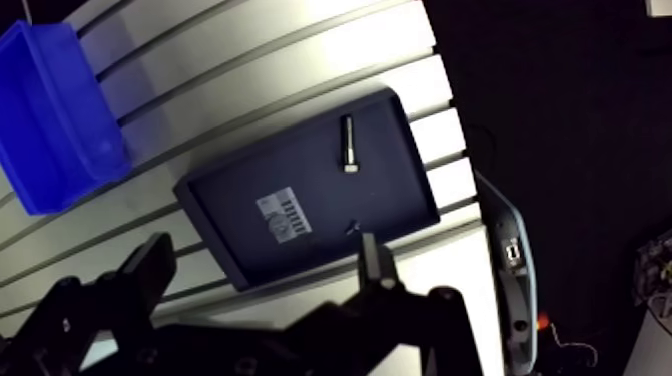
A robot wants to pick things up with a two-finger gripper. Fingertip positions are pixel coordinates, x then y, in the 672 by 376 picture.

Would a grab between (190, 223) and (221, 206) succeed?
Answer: Yes

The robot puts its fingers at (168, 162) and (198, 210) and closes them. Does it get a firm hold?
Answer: No

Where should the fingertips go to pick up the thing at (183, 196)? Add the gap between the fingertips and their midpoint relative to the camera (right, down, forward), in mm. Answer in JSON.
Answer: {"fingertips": [[263, 125], [278, 156]], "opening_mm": 30, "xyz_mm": [-52, -49, 323]}

